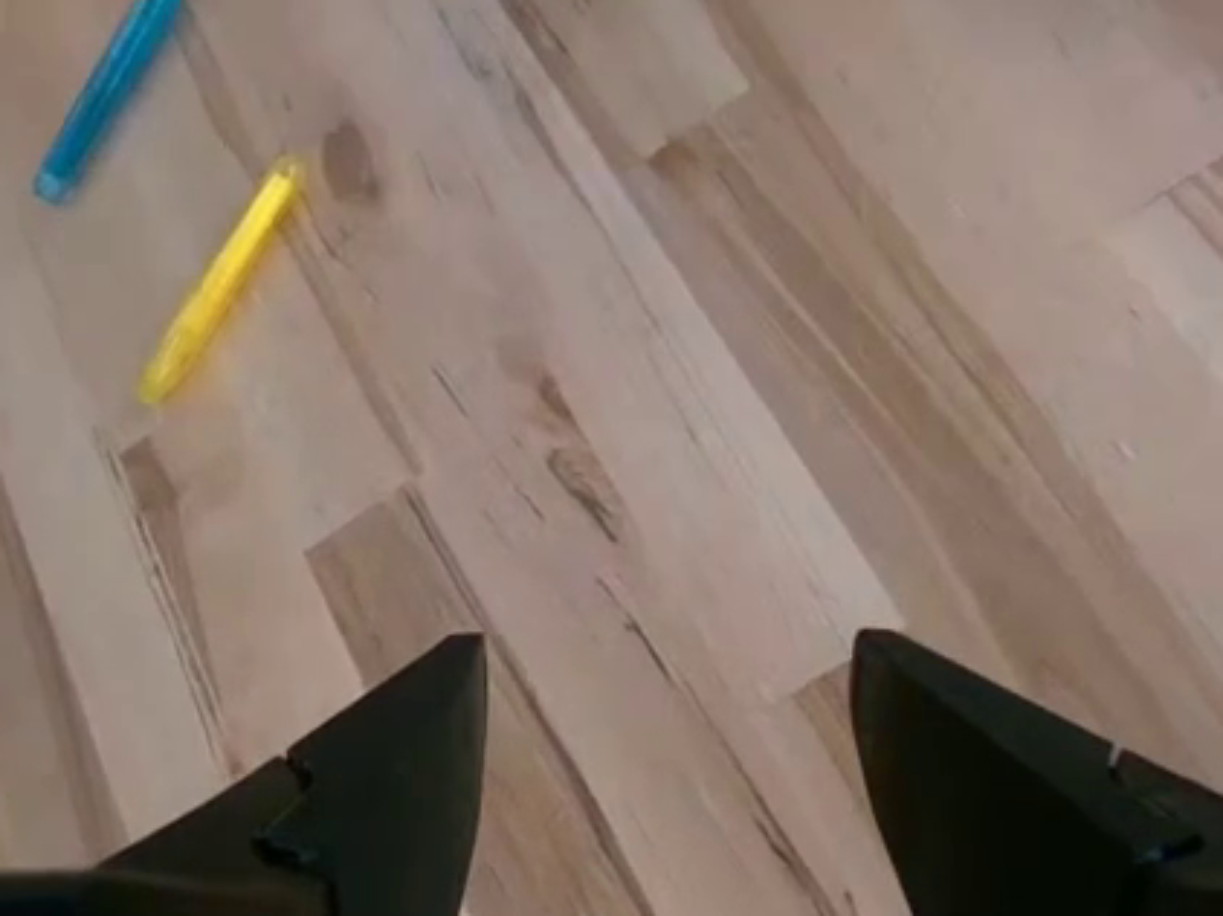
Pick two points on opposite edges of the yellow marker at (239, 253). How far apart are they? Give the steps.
Physical size ~ 8.8 cm
Opposite edges: (148, 400), (297, 162)
Apparent size = sqrt((297 - 148)**2 + (400 - 162)**2) = 281 px
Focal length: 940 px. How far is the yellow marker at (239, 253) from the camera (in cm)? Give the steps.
Depth = focal length * physical size / apparent size = 940 * 8.8 / 281 = 29.4 cm
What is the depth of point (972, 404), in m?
0.226
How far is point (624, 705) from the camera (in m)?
0.239
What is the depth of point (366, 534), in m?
0.268
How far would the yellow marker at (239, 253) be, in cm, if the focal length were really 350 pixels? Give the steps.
Depth = focal length * physical size / apparent size = 350 * 8.8 / 281 = 11.0 cm
